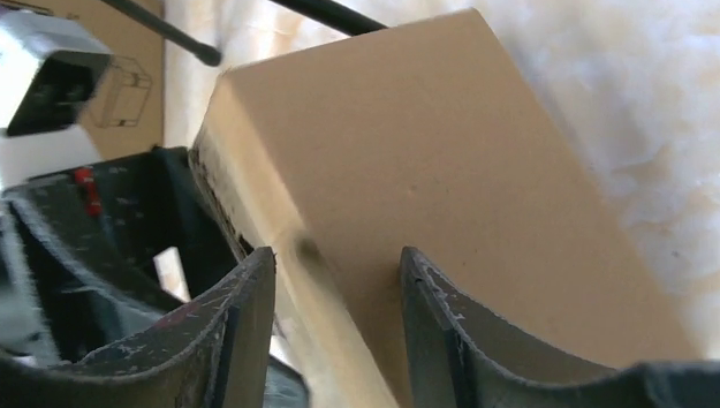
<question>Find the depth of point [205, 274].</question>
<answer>Along the camera's viewing axis, point [205, 274] is 25cm out.</answer>
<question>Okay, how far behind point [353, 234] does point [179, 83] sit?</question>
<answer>The distance from the camera to point [179, 83] minus the distance to point [353, 234] comes out to 38cm.</answer>
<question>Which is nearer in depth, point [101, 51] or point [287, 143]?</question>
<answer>Out of point [101, 51] and point [287, 143], closest to the camera is point [287, 143].</answer>
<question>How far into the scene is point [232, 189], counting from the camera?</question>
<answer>Relative to the camera, point [232, 189] sits at a depth of 18cm.</answer>
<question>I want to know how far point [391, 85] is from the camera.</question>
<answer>From the viewpoint of this photo, point [391, 85] is 18cm away.</answer>
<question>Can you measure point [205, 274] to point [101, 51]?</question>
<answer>From point [205, 274] to point [101, 51] it is 11cm.</answer>
